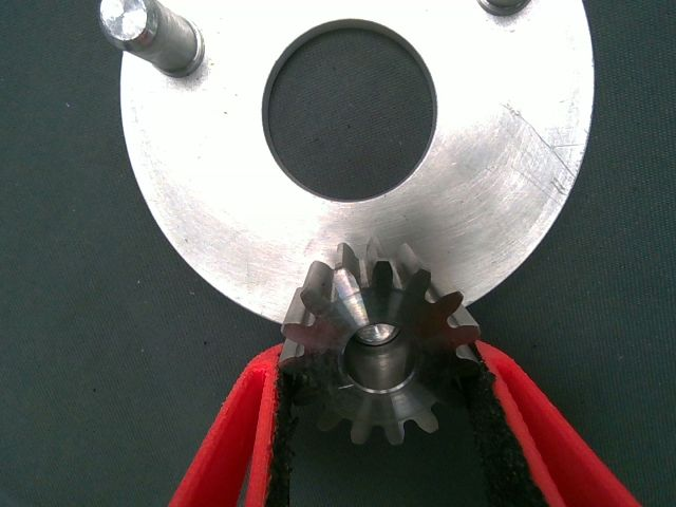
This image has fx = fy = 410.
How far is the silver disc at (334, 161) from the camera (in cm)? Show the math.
Physical span: about 13.4 cm
Opposite edges: (131, 161), (580, 161)
Apparent span = 580 - 131 = 449 px
Distance from the camera = focal length * physical span / apparent span = 410 * 13.4 / 449 = 12.2 cm
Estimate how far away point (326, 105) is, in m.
0.123
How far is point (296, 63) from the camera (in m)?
0.121
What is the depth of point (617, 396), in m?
0.138
